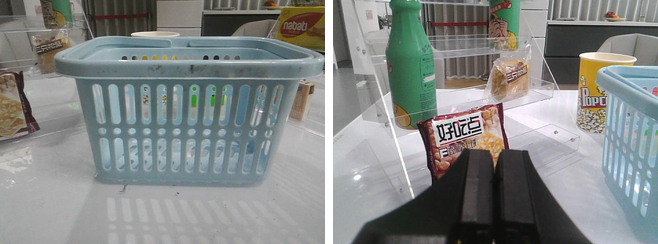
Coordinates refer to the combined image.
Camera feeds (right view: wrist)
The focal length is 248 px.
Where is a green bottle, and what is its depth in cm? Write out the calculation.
Position in the image: (411, 66)
Endpoints: (387, 66), (434, 61)
Apparent size = sqrt((434 - 387)**2 + (66 - 61)**2) = 47 px
Physical size ~ 6.5 cm
Distance from the camera = focal length * physical size / apparent size = 248 * 6.5 / 47 = 34.3 cm
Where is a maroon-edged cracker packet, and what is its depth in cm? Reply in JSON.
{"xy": [466, 140], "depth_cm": 37.0}
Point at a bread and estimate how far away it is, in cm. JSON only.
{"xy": [510, 76], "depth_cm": 45.6}
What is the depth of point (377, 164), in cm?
46.9
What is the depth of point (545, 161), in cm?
48.5
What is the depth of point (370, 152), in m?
0.506
